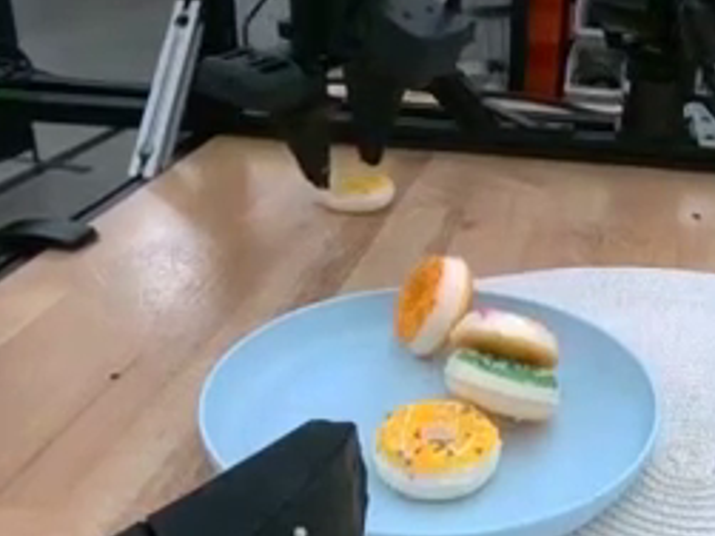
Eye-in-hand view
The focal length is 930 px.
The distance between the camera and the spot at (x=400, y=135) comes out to 75.8 centimeters.
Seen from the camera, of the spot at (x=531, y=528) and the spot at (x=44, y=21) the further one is the spot at (x=44, y=21).
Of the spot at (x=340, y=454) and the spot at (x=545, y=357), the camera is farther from the spot at (x=545, y=357).
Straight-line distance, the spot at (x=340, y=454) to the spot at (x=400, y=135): 67.8 centimeters.
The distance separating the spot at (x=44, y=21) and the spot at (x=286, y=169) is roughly 376.7 centimeters.
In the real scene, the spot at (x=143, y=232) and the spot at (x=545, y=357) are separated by 32.1 centimeters, point to point.
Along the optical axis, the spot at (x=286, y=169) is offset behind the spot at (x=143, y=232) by 10.5 centimeters.
